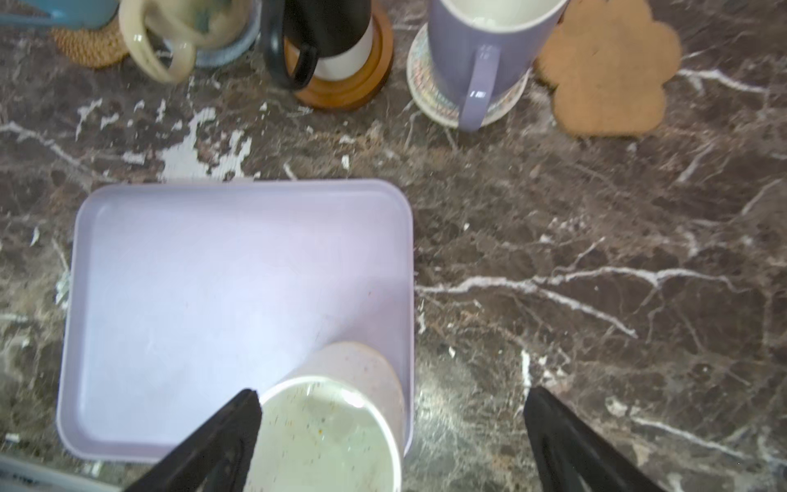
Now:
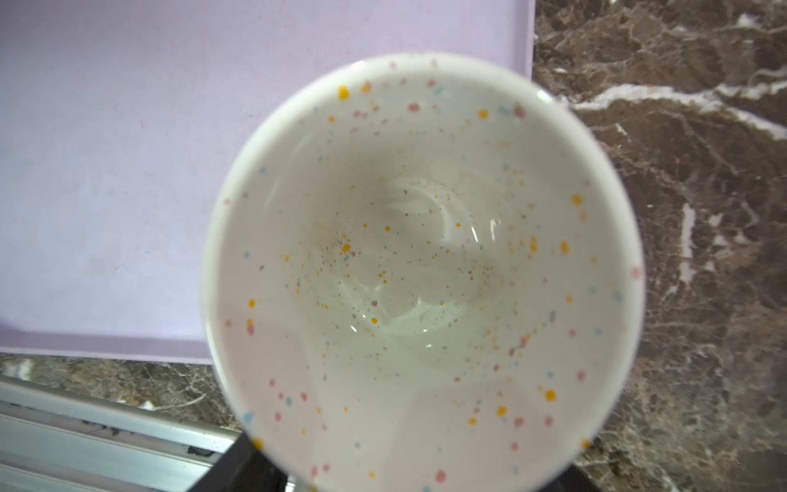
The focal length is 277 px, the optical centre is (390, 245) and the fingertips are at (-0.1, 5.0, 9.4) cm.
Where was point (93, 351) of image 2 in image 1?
[143, 456]
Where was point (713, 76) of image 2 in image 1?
[530, 271]
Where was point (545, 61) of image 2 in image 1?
[428, 263]
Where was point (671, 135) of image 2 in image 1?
[508, 306]
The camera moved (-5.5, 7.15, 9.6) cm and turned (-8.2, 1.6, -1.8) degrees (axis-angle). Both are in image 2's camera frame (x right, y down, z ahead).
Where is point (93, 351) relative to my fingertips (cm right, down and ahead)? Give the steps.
In image 1: (143, 456)
Lens distortion: small
Corrected for the turn = (143, 456) rotated by (8.2, -1.6, 1.8) degrees = (146, 396)
Disparity in x = 146 - 93 = 53 px
Pixels from centre = 146 - 390 = -244 px
Depth = (focal length · move right - pixels from centre · move ahead) / disparity = (277 · (-5.5) - (-244) · 9.6) / 53 = (-1523.5 - (-2342.4)) / 53 = 818.9 / 53 = 15.5 cm
Right of the camera ≈ -16.7 cm
Down from the camera ≈ 5.6 cm
Offset = (right, down, depth) - fingertips = (-16.7, 5.6, 15.5) - (-0.1, 5.0, 9.4) = (-16.6, 0.6, 6.1) cm
If I closed now, would that point be between the fingertips? no
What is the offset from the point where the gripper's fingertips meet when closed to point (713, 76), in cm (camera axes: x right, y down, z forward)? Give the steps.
In image 1: (530, 271)
Lens distortion: small
Corrected for the turn = (530, 271) rotated by (8.2, -1.6, 1.8) degrees = (520, 235)
Disparity in x = 520 - 713 = -193 px
Pixels from centre = 520 - 390 = 130 px
Depth = (focal length · move right - pixels from centre · move ahead) / disparity = (277 · (-5.5) - 130 · 9.6) / (-193) = (-1523.5 - 1248) / (-193) = -2771.5 / (-193) = 14.4 cm
Right of the camera ≈ 16.8 cm
Down from the camera ≈ -8.3 cm
Offset = (right, down, depth) - fingertips = (16.8, -8.3, 14.4) - (-0.1, 5.0, 9.4) = (16.9, -13.3, 5.0) cm
If I closed now, would that point be between the fingertips? no
